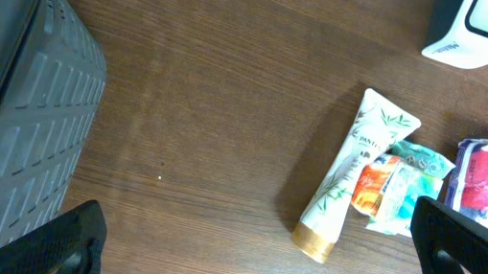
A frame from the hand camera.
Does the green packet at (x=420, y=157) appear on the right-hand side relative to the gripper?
Yes.
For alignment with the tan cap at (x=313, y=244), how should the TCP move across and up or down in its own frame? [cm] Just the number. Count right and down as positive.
(6.1, 22.7)
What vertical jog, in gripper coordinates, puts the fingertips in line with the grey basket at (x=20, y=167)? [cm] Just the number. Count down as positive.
2.9
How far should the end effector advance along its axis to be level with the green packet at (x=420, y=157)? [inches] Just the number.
9.9
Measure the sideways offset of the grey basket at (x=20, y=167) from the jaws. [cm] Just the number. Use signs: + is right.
-12.8
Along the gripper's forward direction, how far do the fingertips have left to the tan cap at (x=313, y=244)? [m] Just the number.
0.179
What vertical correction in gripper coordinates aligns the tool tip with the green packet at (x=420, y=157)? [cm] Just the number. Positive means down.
15.7
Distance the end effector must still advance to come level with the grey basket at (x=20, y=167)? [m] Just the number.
0.063
